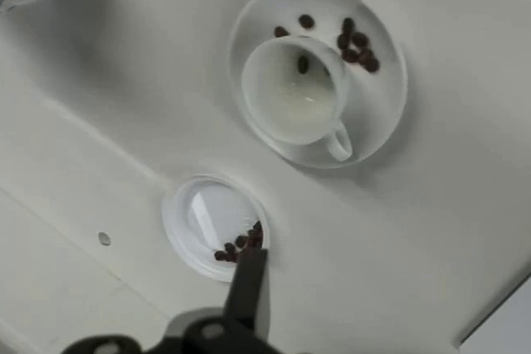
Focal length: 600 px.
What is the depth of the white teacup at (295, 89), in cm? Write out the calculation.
Actual span ≈ 7.2 cm
Endpoints: (295, 36), (297, 144)
Span in pixels = √((297 − 295)² + (144 − 36)²) = 108 px
Distance = focal length × actual span / span in pixels = 600 × 7.2 / 108 = 40.0 cm
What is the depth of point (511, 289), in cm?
40.8
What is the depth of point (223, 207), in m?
0.47
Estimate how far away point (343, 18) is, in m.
0.37
